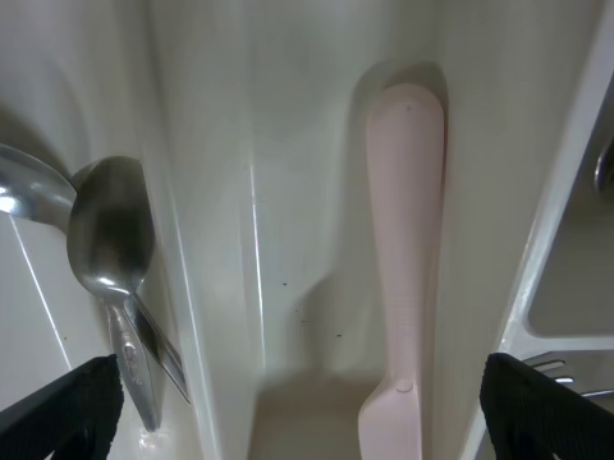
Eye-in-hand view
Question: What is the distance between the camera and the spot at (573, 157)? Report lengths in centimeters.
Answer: 8.3 centimeters, roughly.

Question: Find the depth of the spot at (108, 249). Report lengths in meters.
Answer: Close to 0.134 meters.

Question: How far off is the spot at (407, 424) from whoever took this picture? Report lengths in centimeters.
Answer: Around 14.3 centimeters.

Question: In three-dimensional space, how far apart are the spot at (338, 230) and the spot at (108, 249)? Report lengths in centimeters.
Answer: Looks like 7.6 centimeters.

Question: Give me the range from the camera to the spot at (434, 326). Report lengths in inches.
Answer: 5.2 inches or so.

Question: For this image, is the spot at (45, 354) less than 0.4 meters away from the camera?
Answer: Yes.

